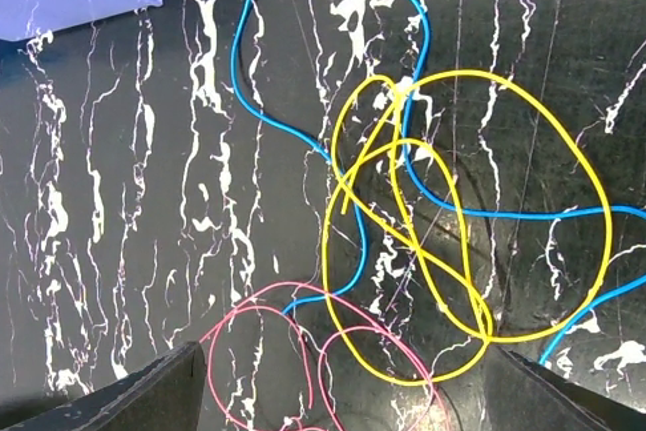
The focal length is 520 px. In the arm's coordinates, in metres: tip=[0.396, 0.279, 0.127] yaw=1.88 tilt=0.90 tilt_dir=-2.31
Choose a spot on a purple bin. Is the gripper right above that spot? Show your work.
Purple bin: at (4, 0)
Spot straight below the gripper: (472, 302)
Error right in the image ≈ -0.267 m
Error up in the image ≈ 0.172 m
Image right, in the arm's axes = (cos(yaw), sin(yaw)) = (cos(1.88), sin(1.88)) = (-0.304, 0.953)
Image up, in the arm's axes = (-sin(yaw), cos(yaw)) = (-0.953, -0.304)
Move = error right × image right + error up × image up = -0.267 × (-0.304, 0.953) + 0.172 × (-0.953, -0.304) = (-0.083, -0.307) m
Goal = tip + move = (0.396, 0.279) + (-0.083, -0.307) = (0.313, -0.028) m
Length of the move = √((-0.083)² + (-0.307)²) = 0.318 m
Lined up (within 0.02 m)? 0.318 ≥ 0.02, so no
